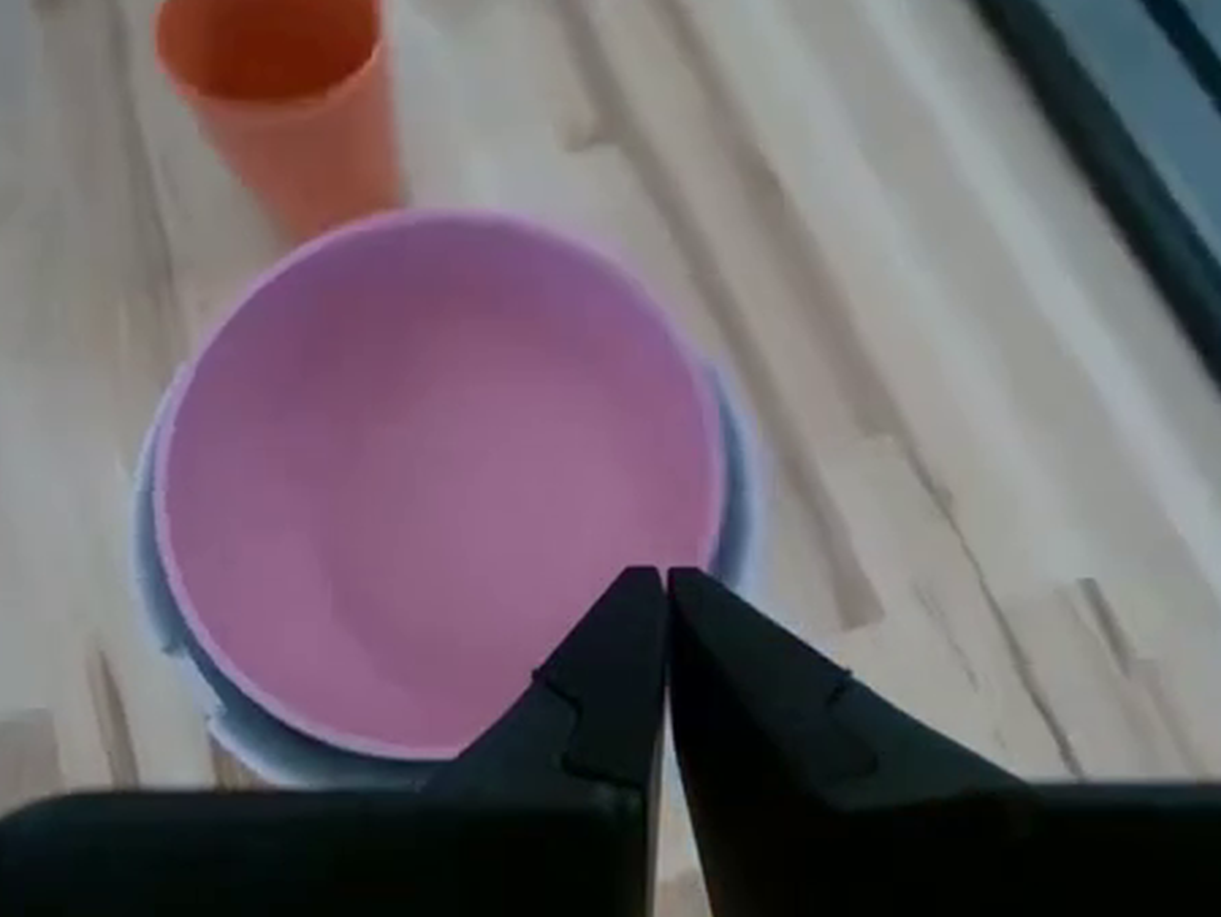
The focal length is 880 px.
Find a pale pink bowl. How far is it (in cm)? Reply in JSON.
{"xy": [432, 473], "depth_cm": 29.0}
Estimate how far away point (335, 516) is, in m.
0.280
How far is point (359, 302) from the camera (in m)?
0.266
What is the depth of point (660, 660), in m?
0.079
